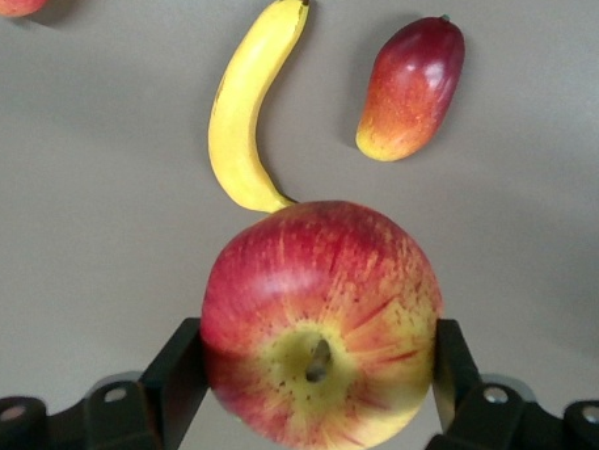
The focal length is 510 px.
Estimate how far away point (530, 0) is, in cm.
41.3
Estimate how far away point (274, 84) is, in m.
0.441
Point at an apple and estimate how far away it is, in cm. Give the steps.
Position in the image: (323, 306)
Edges: (202, 309), (433, 343)
Span in the image = √((433 − 202)² + (343 − 309)²) = 233 px
Real span ≈ 6.4 cm
Distance = focal length × real span ÷ span in the image = 510 × 6.4 ÷ 233 = 14.0 cm
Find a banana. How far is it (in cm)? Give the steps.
Position in the image: (264, 50)
Edges: (247, 208), (262, 11)
Span in the image = √((262 − 247)² + (208 − 11)²) = 198 px
Real span ≈ 16.3 cm
Distance = focal length × real span ÷ span in the image = 510 × 16.3 ÷ 198 = 42.0 cm
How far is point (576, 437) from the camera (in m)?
0.100
